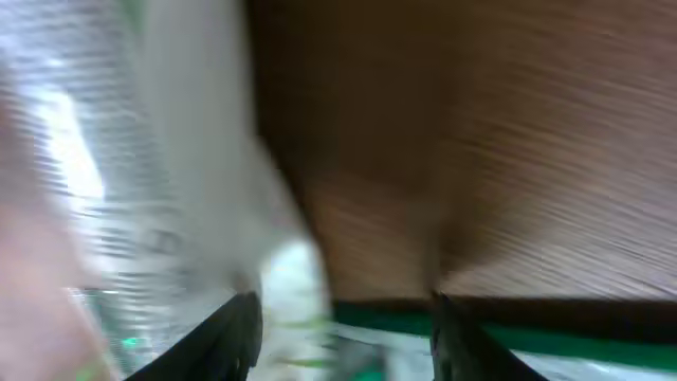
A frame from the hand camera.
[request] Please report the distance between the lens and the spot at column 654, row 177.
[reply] 73 millimetres or so.
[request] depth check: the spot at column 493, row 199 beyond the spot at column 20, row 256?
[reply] No
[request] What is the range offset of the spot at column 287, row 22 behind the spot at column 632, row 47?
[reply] Estimated 28 millimetres.
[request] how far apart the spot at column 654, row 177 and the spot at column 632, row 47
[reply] It's about 28 millimetres.
